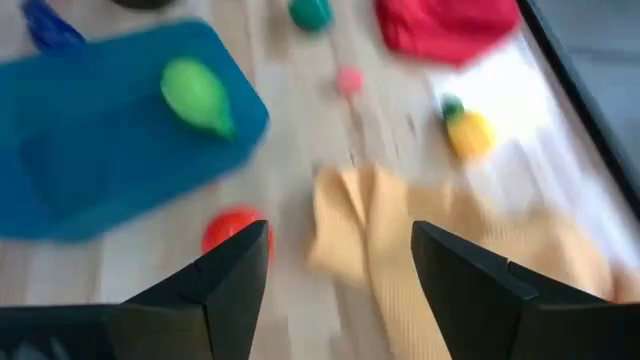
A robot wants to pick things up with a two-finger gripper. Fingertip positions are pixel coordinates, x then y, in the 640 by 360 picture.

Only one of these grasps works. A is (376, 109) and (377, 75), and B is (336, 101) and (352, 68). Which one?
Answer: B

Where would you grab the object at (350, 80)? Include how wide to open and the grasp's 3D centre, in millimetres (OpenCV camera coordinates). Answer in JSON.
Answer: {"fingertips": [[345, 101], [348, 67]], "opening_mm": 50, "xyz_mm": [34, -107, 369]}

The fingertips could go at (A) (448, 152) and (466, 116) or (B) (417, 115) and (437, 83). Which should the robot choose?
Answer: A

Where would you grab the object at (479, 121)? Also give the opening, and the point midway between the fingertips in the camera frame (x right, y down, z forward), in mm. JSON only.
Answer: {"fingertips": [[433, 112], [490, 156]], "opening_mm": 82, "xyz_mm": [165, -51, 371]}

